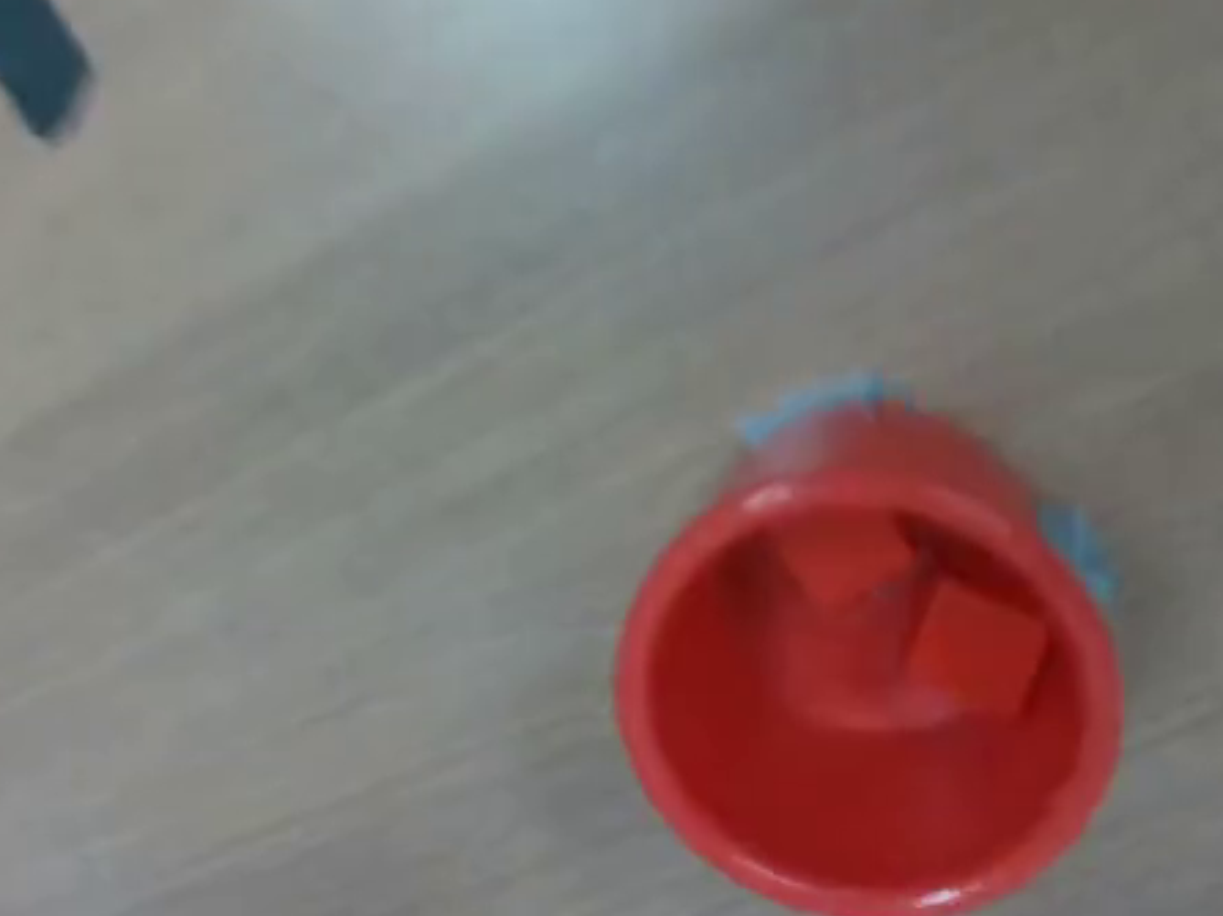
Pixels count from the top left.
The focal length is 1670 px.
Question: Hey, how wide's the red cup near (867, 678), in m?
Answer: roughly 0.10 metres

Question: what depth is the red cup near (867, 678) at
Answer in m.
Answer: roughly 0.40 metres

